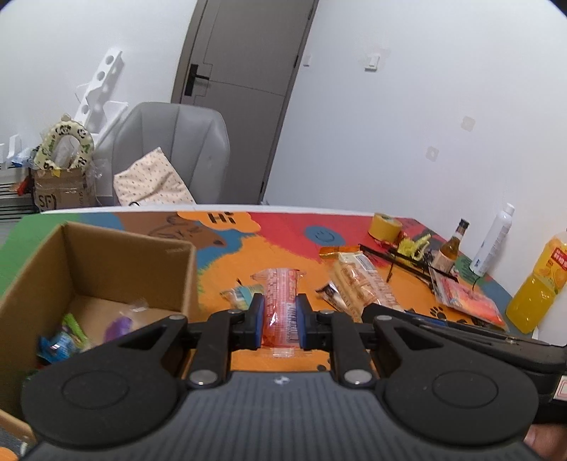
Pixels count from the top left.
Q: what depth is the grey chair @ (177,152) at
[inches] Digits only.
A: 38.1
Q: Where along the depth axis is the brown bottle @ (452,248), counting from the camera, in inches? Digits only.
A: 20.6
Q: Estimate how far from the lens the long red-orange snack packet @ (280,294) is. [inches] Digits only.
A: 5.6
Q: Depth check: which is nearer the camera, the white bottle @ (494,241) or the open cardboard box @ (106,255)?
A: open cardboard box
